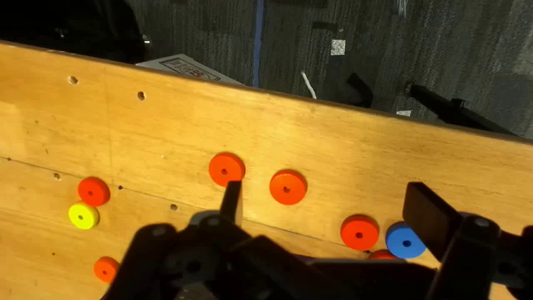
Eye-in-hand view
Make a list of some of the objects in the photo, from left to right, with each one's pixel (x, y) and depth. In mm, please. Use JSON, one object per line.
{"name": "yellow disc", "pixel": [83, 216], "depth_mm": 388}
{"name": "orange disc", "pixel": [93, 191], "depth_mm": 370}
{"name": "orange disc", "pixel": [105, 268], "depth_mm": 418}
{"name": "white cardboard box", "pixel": [181, 63], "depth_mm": 1122}
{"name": "orange disc", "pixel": [224, 168], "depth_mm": 317}
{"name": "orange disc", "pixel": [287, 187], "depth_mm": 309}
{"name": "orange disc", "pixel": [360, 232], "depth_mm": 312}
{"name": "blue disc", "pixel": [401, 241], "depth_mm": 301}

